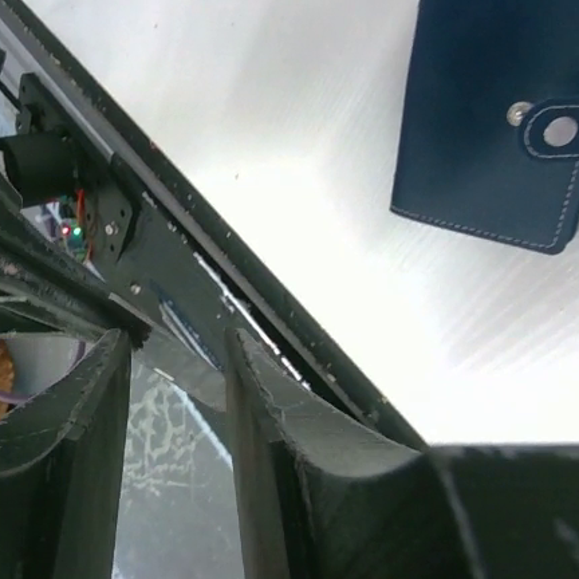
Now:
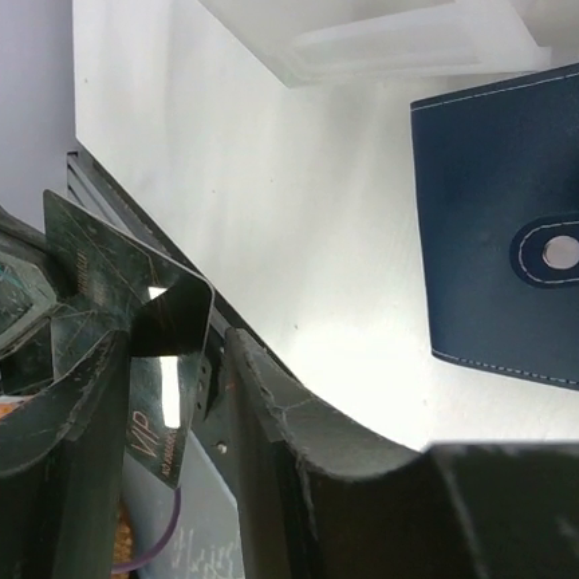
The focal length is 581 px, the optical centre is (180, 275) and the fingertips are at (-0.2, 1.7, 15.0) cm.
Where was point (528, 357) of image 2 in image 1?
[484, 217]
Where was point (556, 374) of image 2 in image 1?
[505, 233]
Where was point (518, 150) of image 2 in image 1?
[527, 32]
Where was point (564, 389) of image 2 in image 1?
[507, 245]
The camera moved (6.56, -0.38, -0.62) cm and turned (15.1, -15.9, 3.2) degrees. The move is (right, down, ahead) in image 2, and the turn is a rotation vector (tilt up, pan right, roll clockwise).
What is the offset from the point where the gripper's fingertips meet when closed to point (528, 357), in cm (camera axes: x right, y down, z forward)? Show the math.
Same point in image 1: (484, 217)
Lens distortion: small
Without the rotation = (484, 217) rotated by (-15.1, 15.9, -3.2) degrees = (734, 350)
Shift in x = 734 - 528 = 206 px
Pixels from centre = 734 - 180 = 554 px
Depth = (focal length * move right - pixels from centre * move ahead) / shift = (581 * 6.56 - 554 * (-0.62)) / 206 = (3811.36 - (-343.48)) / 206 = 4154.84 / 206 = 20.2 cm
Right of the camera ≈ 12.3 cm
Down from the camera ≈ 2.9 cm
Offset = (right, down, depth) - fingertips = (12.3, 2.9, 20.2) - (-0.2, 1.7, 15.0) = (12.5, 1.2, 5.2) cm
Between the fingers? no
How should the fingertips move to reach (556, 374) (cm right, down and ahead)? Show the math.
Same point in image 1: (505, 233)
Lens distortion: small
Without the rotation = (505, 233) rotated by (-15.1, 15.9, -3.2) degrees = (771, 369)
Shift in x = 771 - 556 = 215 px
Pixels from centre = 771 - 180 = 591 px
Depth = (focal length * move right - pixels from centre * move ahead) / shift = (581 * 6.56 - 591 * (-0.62)) / 215 = (3811.36 - (-366.42)) / 215 = 4177.78 / 215 = 19.4 cm
Right of the camera = (x - centre x) * depth / focal length = (556 - 180) * 19.4 / 581 = 12.6 cm
Down from the camera = (y - centre y) * depth / focal length = (374 - 275) * 19.4 / 581 = 3.3 cm
Offset = (right, down, depth) - fingertips = (12.6, 3.3, 19.4) - (-0.2, 1.7, 15.0) = (12.8, 1.6, 4.4) cm
Between the fingers? no
